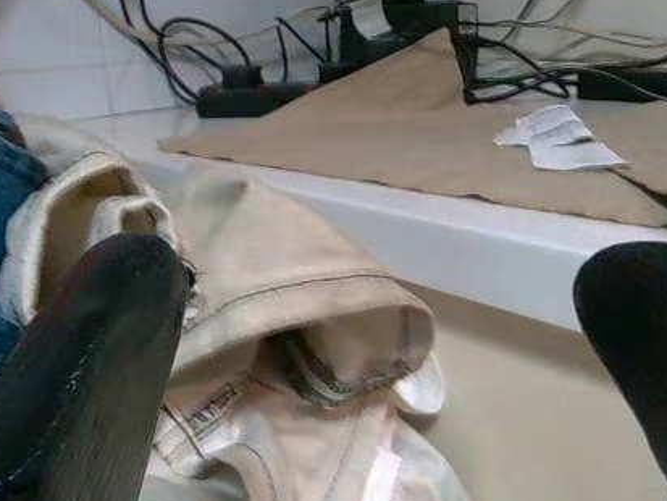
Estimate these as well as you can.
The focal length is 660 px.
Kindly provide the distance between pixel (x=457, y=367) and pixel (x=121, y=320). (Unit: cm) No need to be exact.
Answer: 27 cm.
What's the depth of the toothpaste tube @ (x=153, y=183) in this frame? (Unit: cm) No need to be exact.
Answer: I can't tell, because I don't see any toothpaste tube.
Point to the cream garment, then give the depth in cm.
Answer: (x=291, y=322), 21 cm
Which is farther from the spot the photo was taken from, pixel (x=462, y=427) or pixel (x=92, y=466)?
Answer: Pixel (x=462, y=427).
